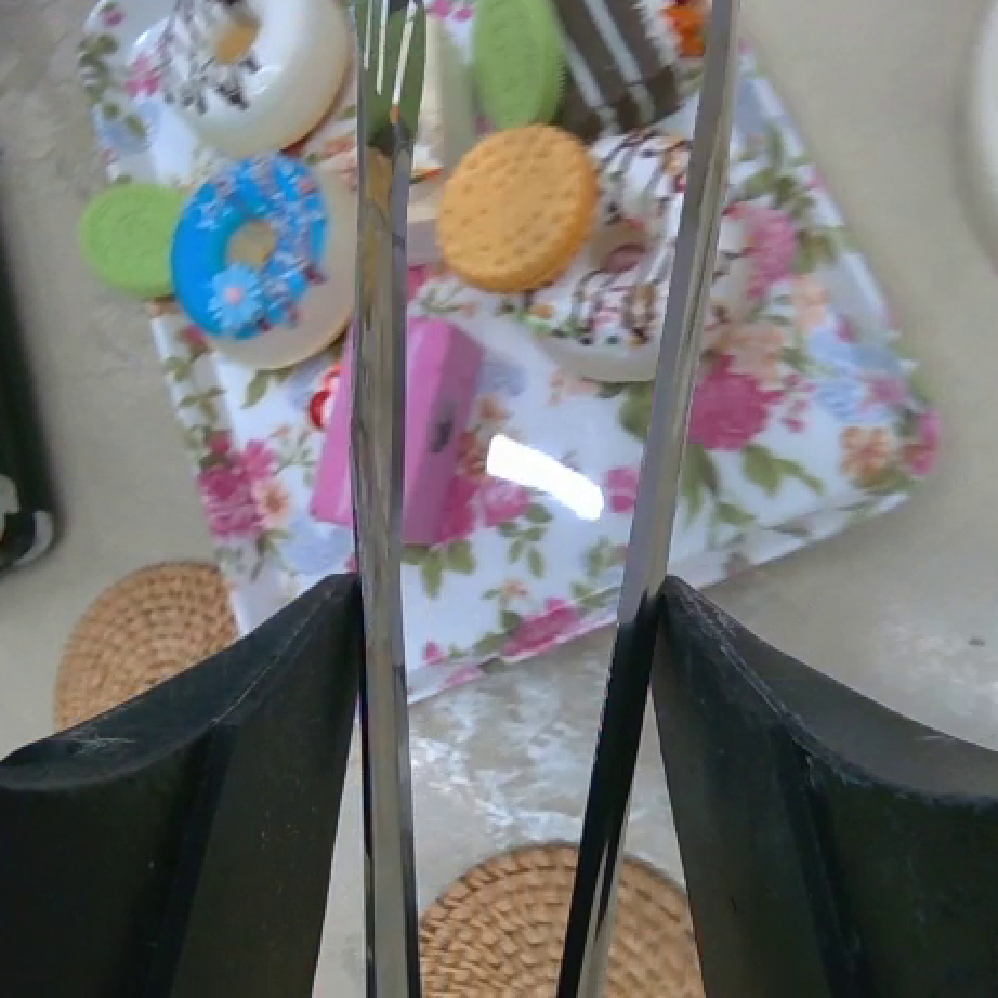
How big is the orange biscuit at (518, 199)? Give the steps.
Real size ≈ 4.7 cm
Endpoints: (518, 128), (518, 293)
Size in the image = 293 - 128 = 165 px
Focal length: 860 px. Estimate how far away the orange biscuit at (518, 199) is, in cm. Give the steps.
Distance from the camera = focal length * real size / size in the image = 860 * 4.7 / 165 = 24.5 cm
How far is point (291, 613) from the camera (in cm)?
12.2
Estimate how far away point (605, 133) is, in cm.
25.3
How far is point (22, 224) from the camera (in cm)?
35.0
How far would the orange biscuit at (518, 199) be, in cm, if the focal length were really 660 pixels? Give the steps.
Distance from the camera = focal length * real size / size in the image = 660 * 4.7 / 165 = 18.8 cm
